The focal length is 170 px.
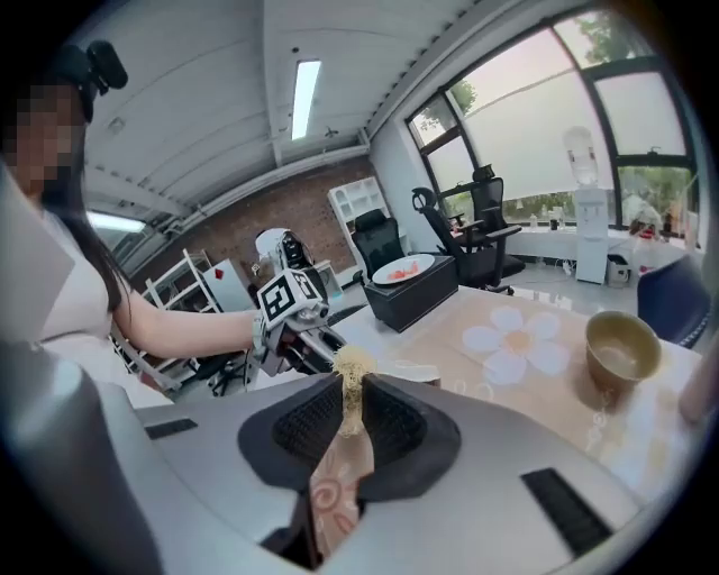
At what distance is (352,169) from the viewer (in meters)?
3.007

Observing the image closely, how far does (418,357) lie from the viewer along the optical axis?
279 mm

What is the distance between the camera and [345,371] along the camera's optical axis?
0.353ft

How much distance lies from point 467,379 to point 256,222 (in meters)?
3.453

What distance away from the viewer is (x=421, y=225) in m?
2.863

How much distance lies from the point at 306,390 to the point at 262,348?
20.6 centimetres

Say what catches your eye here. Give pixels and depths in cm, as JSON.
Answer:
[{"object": "sponge", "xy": [351, 368], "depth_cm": 10.8}]

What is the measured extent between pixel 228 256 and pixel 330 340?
11.073ft

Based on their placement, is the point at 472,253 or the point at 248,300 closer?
the point at 472,253

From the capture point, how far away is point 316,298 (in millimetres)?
277

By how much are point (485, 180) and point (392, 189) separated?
1.910 m

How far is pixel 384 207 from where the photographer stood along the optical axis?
3243mm

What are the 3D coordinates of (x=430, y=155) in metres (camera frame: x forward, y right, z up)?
(2.262, 1.274, 2.288)

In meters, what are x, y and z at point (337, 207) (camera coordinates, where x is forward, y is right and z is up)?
(2.932, -0.321, 1.557)

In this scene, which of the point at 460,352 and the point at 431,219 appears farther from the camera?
the point at 431,219

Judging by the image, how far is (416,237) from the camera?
315.6cm

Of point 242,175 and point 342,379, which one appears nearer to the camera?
point 342,379

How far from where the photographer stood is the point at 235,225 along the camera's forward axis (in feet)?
8.488
